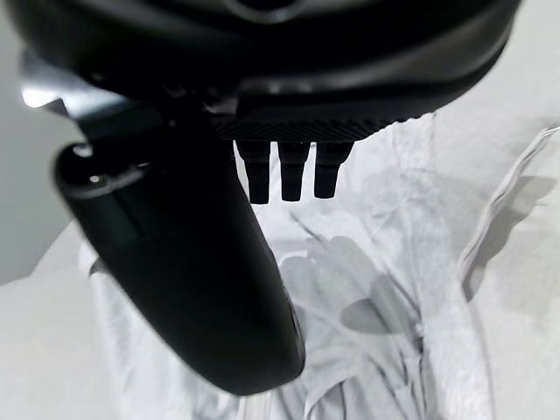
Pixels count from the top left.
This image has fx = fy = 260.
Question: Estimate the distance from the camera to the point at <424, 74>. (in centimetres) Digits only.
Answer: 5.7

Question: Am I right that the point at <179, 15> is closer to the camera than the point at <207, 309>, or not? Reply YES or NO.
Answer: YES

Question: In three-dimensional space, how far apart are the point at <207, 309> and the point at <68, 147>? (in centimetres) Digits only.
Answer: 5.0

Question: Which is closer: the point at <279, 325>, the point at <123, 277>?
Answer: point at <123, 277>

